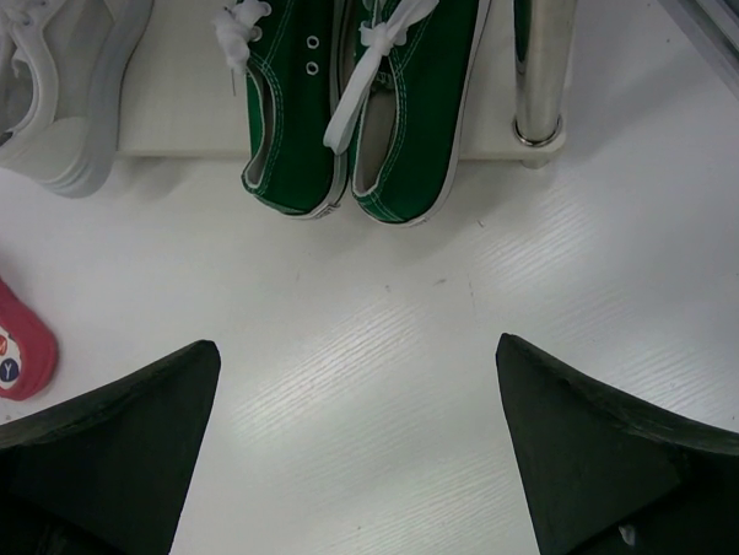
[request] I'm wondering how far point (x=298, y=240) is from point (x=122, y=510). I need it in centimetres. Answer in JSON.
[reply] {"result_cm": 35.2}
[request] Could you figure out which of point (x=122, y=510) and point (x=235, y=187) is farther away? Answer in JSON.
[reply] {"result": "point (x=235, y=187)"}
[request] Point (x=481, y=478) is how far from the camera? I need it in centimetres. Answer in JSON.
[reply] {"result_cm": 37.6}
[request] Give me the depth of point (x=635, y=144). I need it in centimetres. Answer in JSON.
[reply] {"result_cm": 36.0}
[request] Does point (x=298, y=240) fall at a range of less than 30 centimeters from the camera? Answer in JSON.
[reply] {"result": false}
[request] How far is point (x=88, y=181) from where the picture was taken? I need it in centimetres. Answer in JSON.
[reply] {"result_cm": 40.4}
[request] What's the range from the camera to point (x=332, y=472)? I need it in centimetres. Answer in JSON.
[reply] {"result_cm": 41.3}
